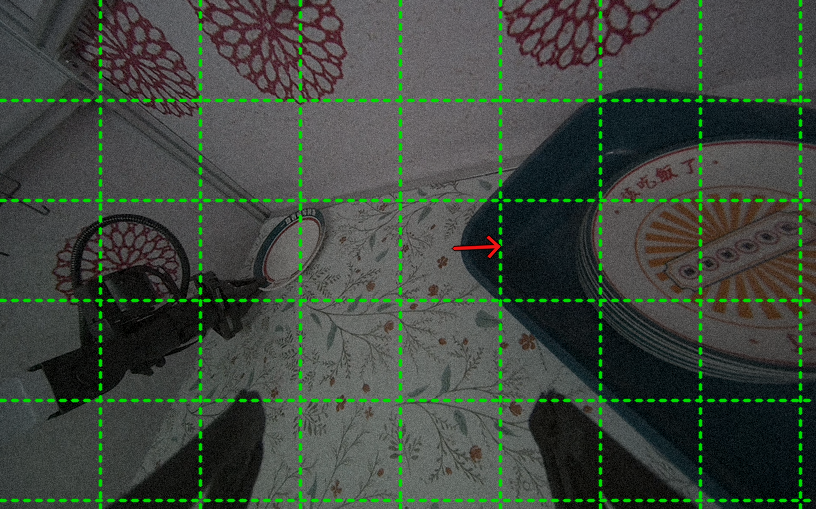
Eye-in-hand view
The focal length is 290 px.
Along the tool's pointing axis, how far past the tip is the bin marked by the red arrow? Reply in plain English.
Something like 9.1 inches.

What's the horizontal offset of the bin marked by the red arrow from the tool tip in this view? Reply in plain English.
Probably 4.4 inches right.

